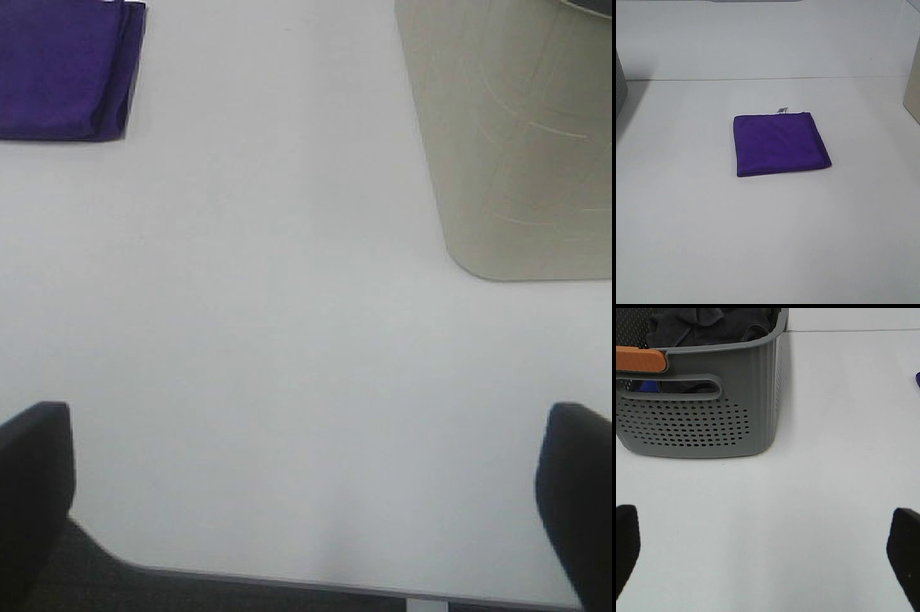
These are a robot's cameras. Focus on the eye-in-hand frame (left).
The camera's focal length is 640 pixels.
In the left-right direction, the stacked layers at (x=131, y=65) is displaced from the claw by 12.7 centimetres to the left.
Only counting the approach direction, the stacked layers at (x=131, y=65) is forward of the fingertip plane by 42.3 centimetres.
